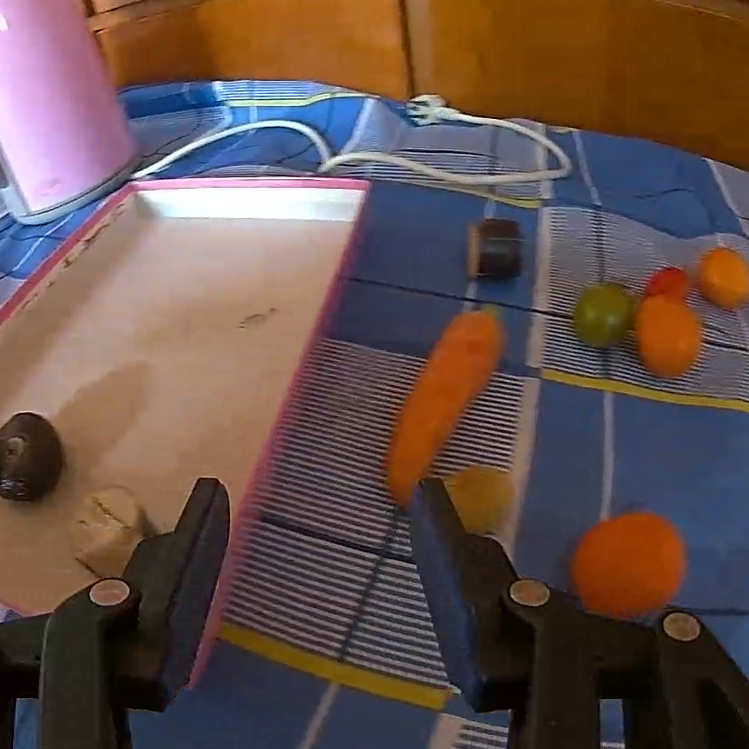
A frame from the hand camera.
the large orange at (724, 274) depth	236 millimeters
the carrot at (465, 356) grip opening	22 millimeters
Euclidean distance the greenish fruit at (604, 313) to the large orange at (724, 274)	99 millimeters
the carrot at (465, 356) depth	215 millimeters
distance camera to the greenish fruit at (604, 313)	228 millimeters
